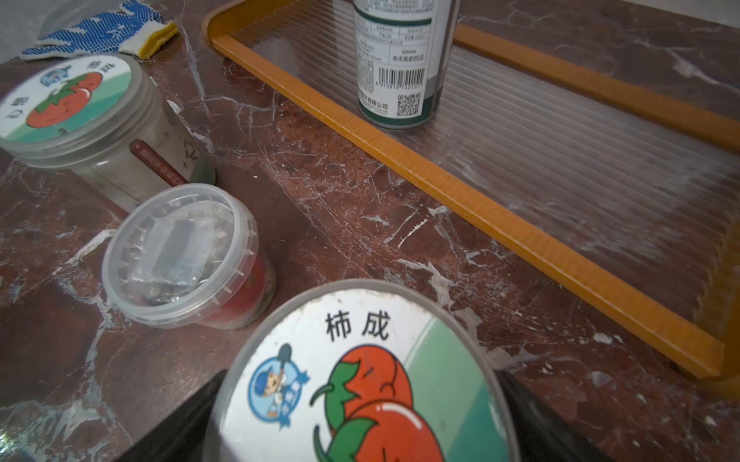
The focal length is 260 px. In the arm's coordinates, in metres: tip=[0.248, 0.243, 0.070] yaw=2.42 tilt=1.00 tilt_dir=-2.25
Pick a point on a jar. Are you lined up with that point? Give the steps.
Jar: pixel (440, 360)
Going straight down, the gripper lands at: (363, 380)
Offset right in the picture ≈ 0.024 m
Offset up in the picture ≈ 0.004 m
Picture right, in the arm's axes = (cos(yaw), sin(yaw)) = (cos(2.42), sin(2.42)) = (-0.751, 0.661)
Picture up, in the arm's axes = (-sin(yaw), cos(yaw)) = (-0.661, -0.751)
Move = offset right × picture right + offset up × picture up = 0.024 × (-0.751, 0.661) + 0.004 × (-0.661, -0.751) = (-0.021, 0.013) m
New position = tip + move = (0.248, 0.243) + (-0.021, 0.013) = (0.227, 0.256) m
Length of the move = √((-0.021)² + 0.013²) = 0.025 m
Lined up (within 0.02 m)? 0.025 ≥ 0.02, so no
